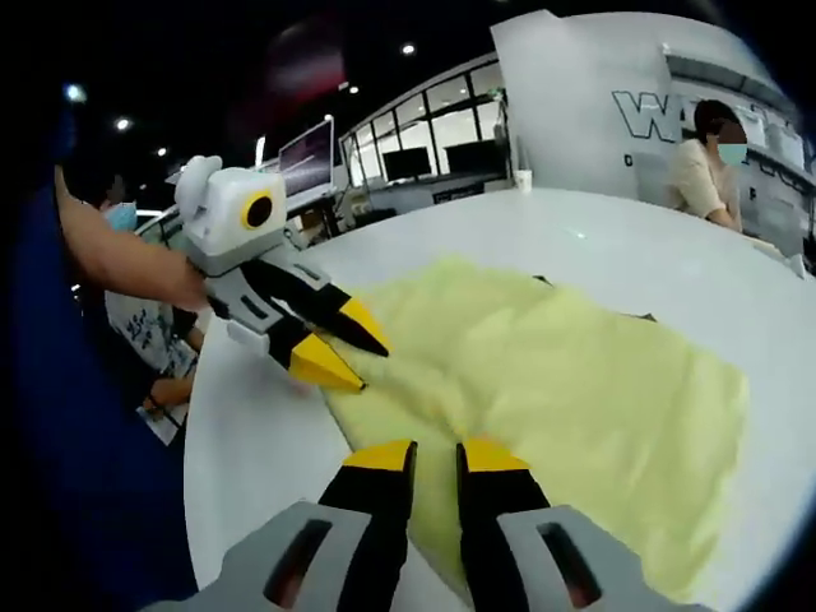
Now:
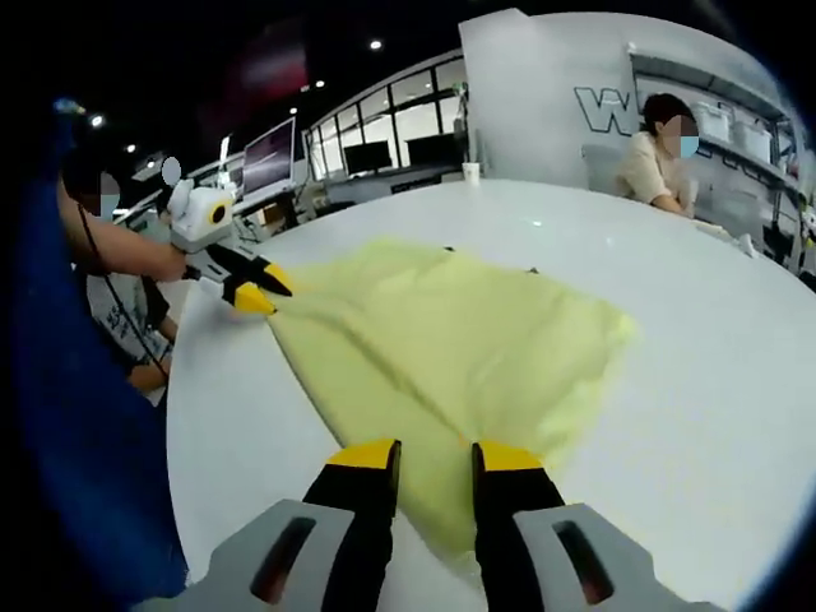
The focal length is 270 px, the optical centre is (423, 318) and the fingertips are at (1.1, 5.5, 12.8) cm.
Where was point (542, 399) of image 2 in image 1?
[692, 506]
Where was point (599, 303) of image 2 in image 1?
[719, 361]
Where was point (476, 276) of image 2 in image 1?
[591, 323]
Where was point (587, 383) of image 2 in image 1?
[727, 476]
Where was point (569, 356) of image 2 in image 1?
[708, 442]
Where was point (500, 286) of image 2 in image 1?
[622, 339]
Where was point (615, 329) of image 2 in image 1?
[736, 396]
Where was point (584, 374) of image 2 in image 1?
[723, 465]
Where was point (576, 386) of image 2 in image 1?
[719, 483]
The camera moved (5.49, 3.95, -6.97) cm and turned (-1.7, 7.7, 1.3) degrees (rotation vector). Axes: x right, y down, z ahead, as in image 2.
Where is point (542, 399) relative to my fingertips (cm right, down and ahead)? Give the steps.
In image 1: (692, 506)
Lens distortion: too large to triangulate
Depth by eye ≈ 14.1 cm
Right of the camera ≈ 6.9 cm
Down from the camera ≈ 4.7 cm
Offset = (right, down, depth) - fingertips = (6.9, 4.7, 14.1) - (1.1, 5.5, 12.8) = (5.8, -0.8, 1.3) cm
Between the fingers? no
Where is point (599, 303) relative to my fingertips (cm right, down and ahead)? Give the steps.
In image 1: (719, 361)
Lens distortion: too large to triangulate
Depth by eye ≈ 21.1 cm
Right of the camera ≈ 16.3 cm
Down from the camera ≈ -1.4 cm
Offset = (right, down, depth) - fingertips = (16.3, -1.4, 21.1) - (1.1, 5.5, 12.8) = (15.2, -6.9, 8.3) cm
Between the fingers? no
